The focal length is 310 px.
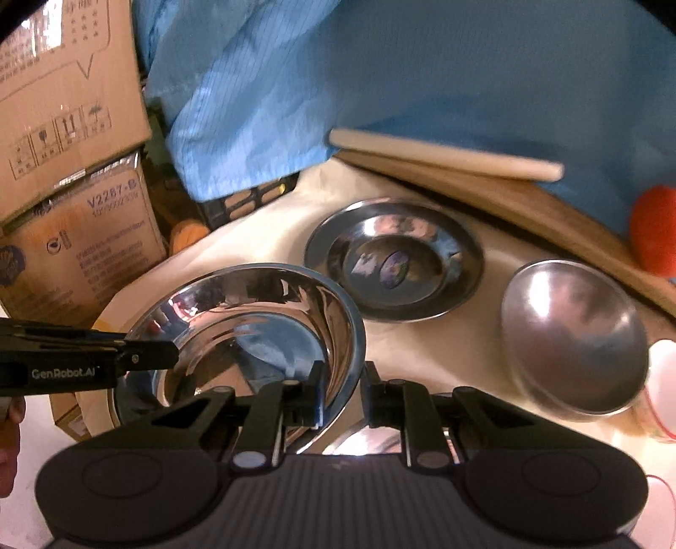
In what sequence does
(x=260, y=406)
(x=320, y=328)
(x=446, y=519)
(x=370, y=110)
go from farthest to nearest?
(x=370, y=110), (x=320, y=328), (x=260, y=406), (x=446, y=519)

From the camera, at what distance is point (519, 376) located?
160 mm

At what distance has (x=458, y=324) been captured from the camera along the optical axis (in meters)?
0.23

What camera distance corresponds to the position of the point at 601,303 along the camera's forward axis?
170 millimetres

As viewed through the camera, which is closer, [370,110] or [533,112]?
[533,112]

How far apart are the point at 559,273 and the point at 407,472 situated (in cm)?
21.0

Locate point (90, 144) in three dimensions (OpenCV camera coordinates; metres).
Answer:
(-0.193, -0.114, 0.163)

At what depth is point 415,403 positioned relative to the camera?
0.08m

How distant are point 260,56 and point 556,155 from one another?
0.900 ft

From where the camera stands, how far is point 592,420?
0.13m

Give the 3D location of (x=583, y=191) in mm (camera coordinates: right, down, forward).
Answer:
(225, -94, 214)

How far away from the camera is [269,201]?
371 mm

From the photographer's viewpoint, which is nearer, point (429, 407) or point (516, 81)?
point (429, 407)

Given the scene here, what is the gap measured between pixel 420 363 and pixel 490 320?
0.07m

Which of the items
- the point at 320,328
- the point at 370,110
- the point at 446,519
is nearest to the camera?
the point at 446,519

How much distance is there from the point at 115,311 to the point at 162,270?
62 mm

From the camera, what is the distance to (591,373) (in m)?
0.16

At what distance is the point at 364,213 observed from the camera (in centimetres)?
30.9

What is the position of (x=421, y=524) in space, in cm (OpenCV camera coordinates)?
(1.3, 3.7, 3.9)

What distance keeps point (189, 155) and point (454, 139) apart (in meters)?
0.26

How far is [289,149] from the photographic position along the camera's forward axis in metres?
0.31

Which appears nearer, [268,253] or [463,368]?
[463,368]

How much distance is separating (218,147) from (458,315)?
266 mm
